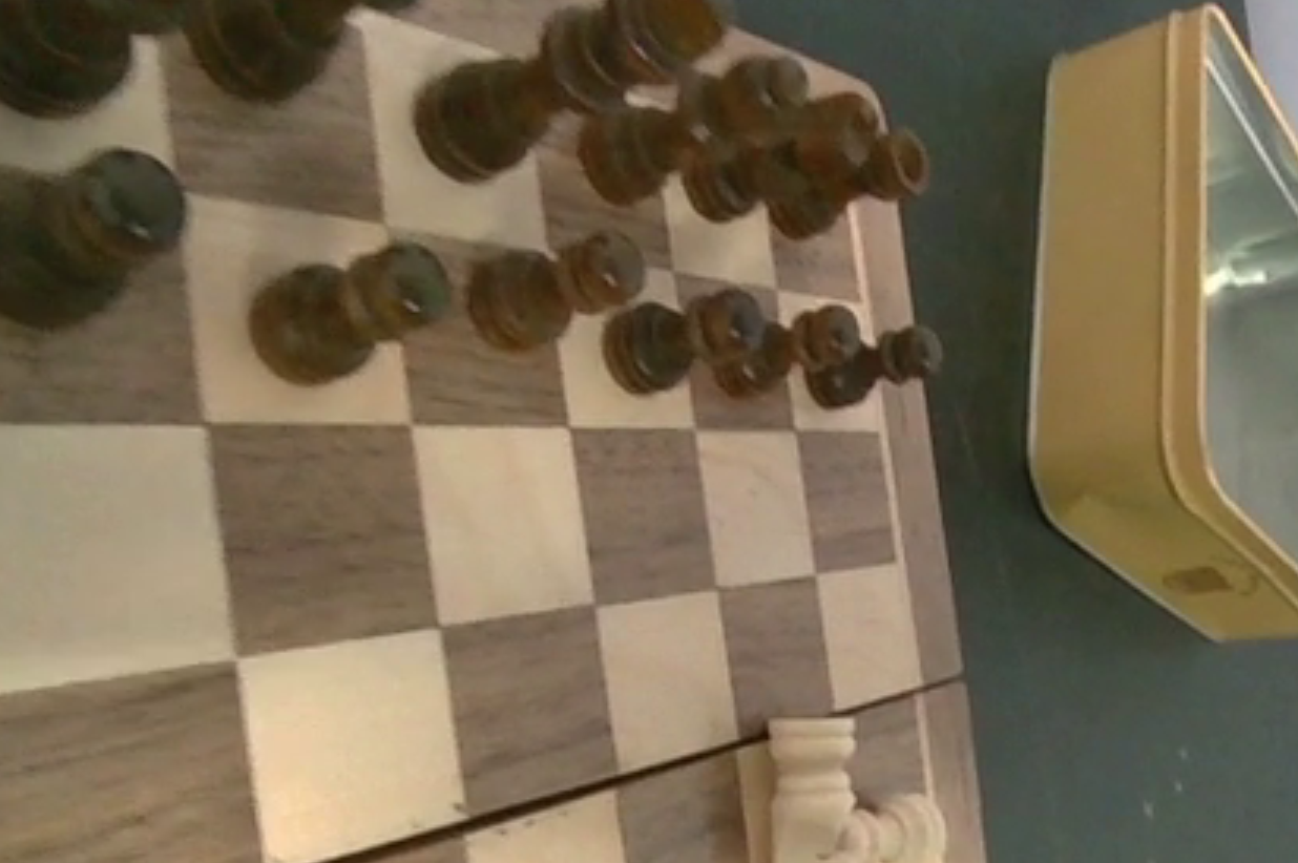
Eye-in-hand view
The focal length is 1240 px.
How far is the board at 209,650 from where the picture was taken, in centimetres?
15.2
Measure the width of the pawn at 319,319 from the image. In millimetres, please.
12
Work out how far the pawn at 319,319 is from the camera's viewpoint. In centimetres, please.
15.7
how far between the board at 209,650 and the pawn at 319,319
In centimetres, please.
4.4
